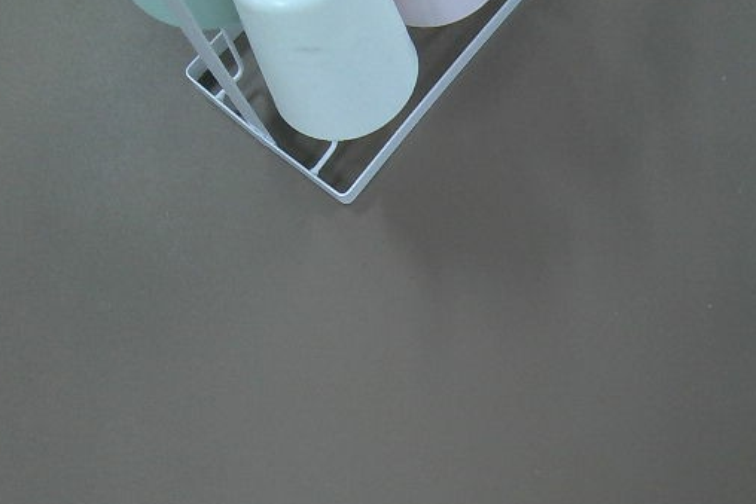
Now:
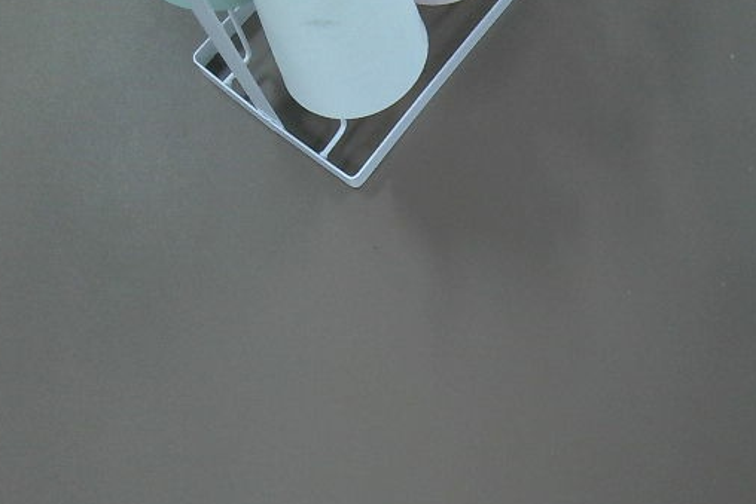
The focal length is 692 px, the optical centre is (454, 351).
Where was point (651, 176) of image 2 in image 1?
[640, 197]
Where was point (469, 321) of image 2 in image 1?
[457, 340]
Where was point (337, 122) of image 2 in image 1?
[327, 143]
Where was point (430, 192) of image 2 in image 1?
[420, 210]
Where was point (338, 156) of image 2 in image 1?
[329, 173]
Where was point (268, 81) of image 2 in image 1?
[259, 96]
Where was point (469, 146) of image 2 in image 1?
[460, 164]
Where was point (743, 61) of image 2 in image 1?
[734, 83]
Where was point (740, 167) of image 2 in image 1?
[729, 189]
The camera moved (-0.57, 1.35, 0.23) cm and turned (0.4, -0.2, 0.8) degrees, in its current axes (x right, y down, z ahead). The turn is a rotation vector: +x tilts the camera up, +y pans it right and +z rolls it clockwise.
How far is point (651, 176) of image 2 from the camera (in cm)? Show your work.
In image 1: (640, 197)
Lens distortion: small
With the camera's turn undone = (640, 197) rotated by (-0.4, 0.2, -0.8) degrees = (640, 199)
Parallax in y = 199 - 176 = 23 px
Pixels from centre = 199 - 351 = -152 px
Depth = (focal length * move down - pixels from centre * move ahead) / parallax = (692 * 1.35 - (-152) * 0.23) / 23 = (934.2 - (-34.96)) / 23 = 969.16 / 23 = 42.1 cm
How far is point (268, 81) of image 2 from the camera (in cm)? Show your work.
In image 1: (259, 96)
Lens distortion: small
With the camera's turn undone = (259, 96) rotated by (-0.4, 0.2, -0.8) degrees = (259, 104)
Parallax in y = 104 - 81 = 23 px
Pixels from centre = 104 - 351 = -247 px
Depth = (focal length * move down - pixels from centre * move ahead) / parallax = (692 * 1.35 - (-247) * 0.23) / 23 = (934.2 - (-56.81)) / 23 = 991.01 / 23 = 43.1 cm
